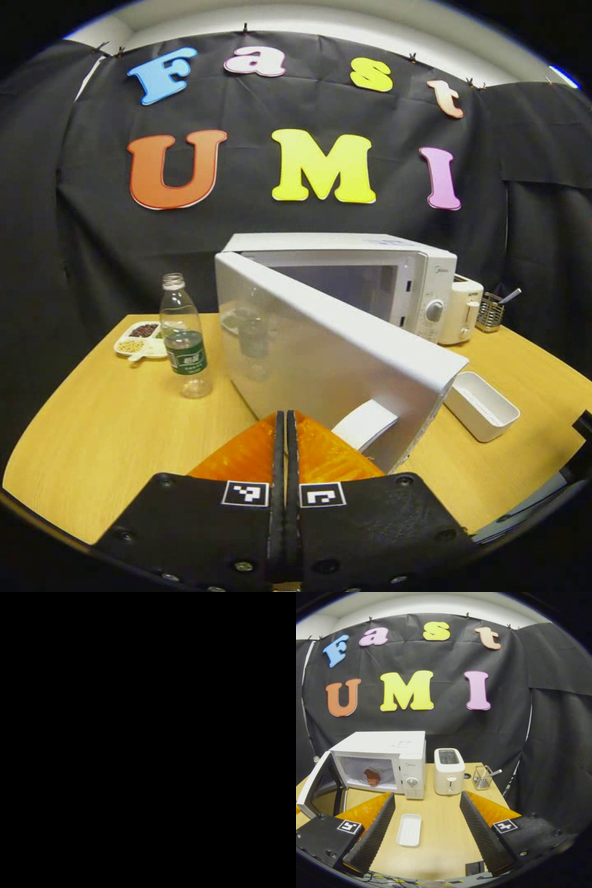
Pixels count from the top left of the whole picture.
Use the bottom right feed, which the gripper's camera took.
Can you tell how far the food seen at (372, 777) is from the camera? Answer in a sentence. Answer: Relative to the camera, the food seen at (372, 777) sits at a depth of 0.541 metres.
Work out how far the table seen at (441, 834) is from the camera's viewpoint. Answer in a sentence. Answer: The table seen at (441, 834) is at a depth of 0.339 metres.
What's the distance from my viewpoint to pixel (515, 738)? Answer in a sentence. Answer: The distance from the camera to pixel (515, 738) is 0.945 metres.
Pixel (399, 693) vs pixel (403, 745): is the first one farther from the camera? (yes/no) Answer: yes
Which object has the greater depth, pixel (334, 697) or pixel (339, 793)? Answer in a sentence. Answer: Of pixel (334, 697) and pixel (339, 793), the more distant from the viewpoint is pixel (334, 697).
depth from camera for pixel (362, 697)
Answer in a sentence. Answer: The camera sees pixel (362, 697) at a depth of 0.747 metres.
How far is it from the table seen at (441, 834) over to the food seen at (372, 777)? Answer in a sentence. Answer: The distance separating the table seen at (441, 834) and the food seen at (372, 777) is roughly 0.433 metres.
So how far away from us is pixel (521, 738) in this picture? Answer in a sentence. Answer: The estimated depth of pixel (521, 738) from the camera is 0.951 metres.
